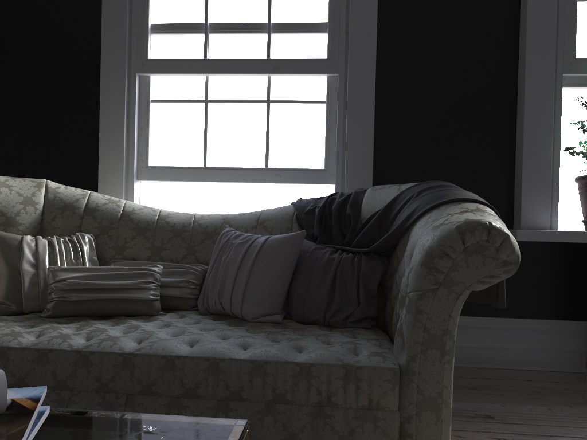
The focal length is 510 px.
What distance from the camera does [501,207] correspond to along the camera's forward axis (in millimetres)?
3351

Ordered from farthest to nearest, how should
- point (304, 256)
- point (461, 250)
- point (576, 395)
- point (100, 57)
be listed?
point (100, 57), point (576, 395), point (304, 256), point (461, 250)

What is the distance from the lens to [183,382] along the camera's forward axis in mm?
1843

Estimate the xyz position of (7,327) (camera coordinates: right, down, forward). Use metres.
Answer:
(-1.18, 0.40, 2.11)

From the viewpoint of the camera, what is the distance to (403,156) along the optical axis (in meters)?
3.40

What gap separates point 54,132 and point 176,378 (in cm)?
250

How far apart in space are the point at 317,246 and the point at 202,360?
885 mm

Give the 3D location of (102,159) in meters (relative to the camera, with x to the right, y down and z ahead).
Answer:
(-1.29, -0.48, 3.44)

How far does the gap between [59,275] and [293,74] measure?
6.30 feet

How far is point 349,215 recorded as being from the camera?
8.59 feet

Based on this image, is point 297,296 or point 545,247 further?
point 545,247

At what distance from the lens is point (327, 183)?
3.39m

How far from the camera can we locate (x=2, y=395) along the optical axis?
67cm

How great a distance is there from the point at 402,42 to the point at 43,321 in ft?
8.93

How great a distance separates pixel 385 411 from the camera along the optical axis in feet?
5.86

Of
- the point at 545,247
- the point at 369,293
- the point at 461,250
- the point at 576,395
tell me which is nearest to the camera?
the point at 461,250

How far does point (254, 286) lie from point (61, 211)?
126cm

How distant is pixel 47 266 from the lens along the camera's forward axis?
250cm

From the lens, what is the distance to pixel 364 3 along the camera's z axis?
3275mm

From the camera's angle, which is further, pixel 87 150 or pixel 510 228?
pixel 87 150

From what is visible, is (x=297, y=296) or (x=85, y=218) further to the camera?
(x=85, y=218)

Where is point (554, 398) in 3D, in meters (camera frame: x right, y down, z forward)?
(1.42, 0.91, 2.76)

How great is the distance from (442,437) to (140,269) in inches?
61.6
